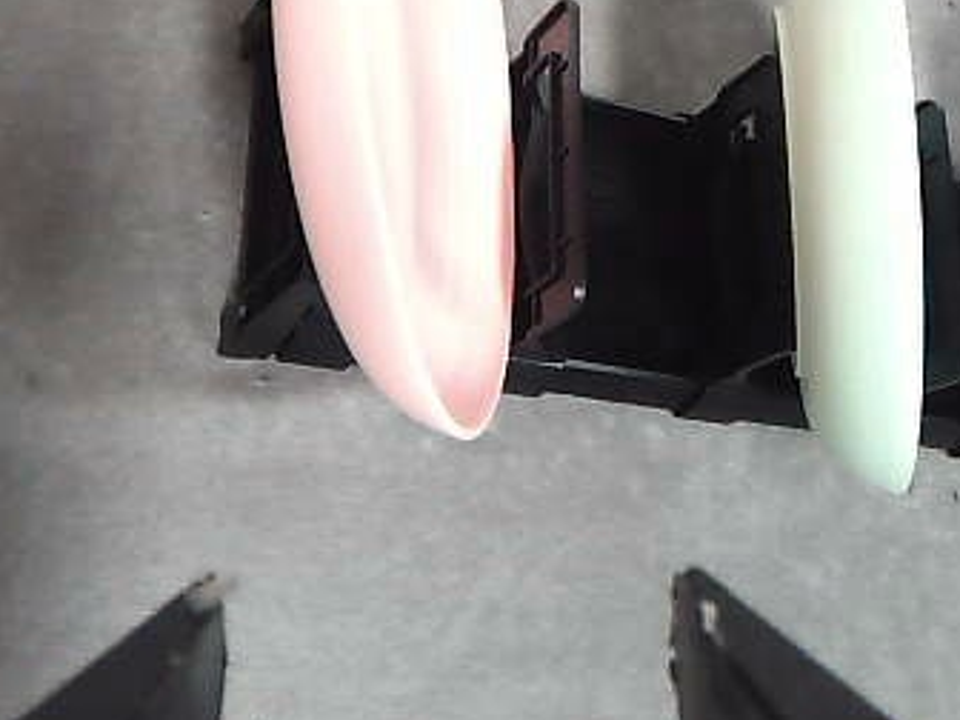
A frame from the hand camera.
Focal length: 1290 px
1. How much farther forward along the approach axis is the pink plate @ 441,218 than the fingertips, in mm?
The pink plate @ 441,218 lies ahead of the gripper tips, along the gripper axis, by 264 millimetres.
2. How far forward of the tool tip is the black rack @ 650,215, along the tool axis, in mm?
The along-axis distance from the fingertips to the black rack @ 650,215 works out to 355 millimetres.
3. Find the left/right offset of the pink plate @ 441,218 relative to the tips of the gripper. (Unit: mm)
Relative to the jaws, the side-to-side position of the pink plate @ 441,218 is 5 millimetres to the left.
